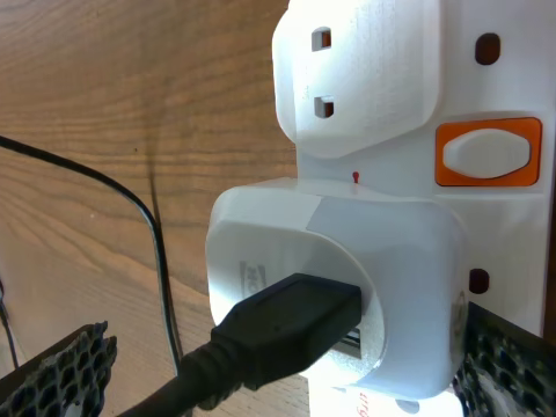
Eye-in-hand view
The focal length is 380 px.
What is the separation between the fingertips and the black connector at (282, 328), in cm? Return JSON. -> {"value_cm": 3.8}
